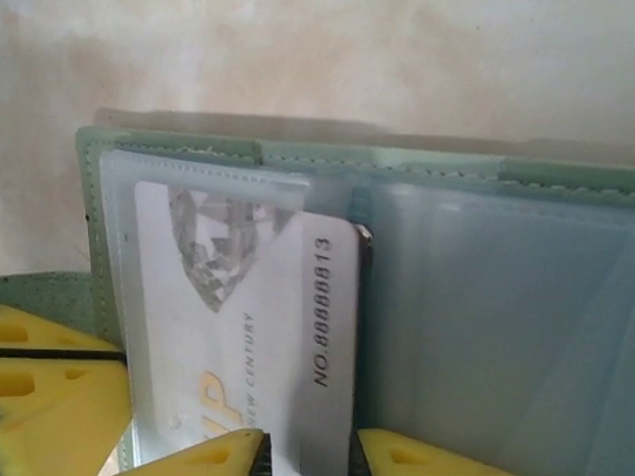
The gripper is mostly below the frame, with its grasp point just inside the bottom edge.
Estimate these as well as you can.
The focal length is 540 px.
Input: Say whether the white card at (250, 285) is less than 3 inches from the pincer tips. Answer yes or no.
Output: yes
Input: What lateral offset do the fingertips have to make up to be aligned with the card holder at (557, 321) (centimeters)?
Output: 3 centimeters right
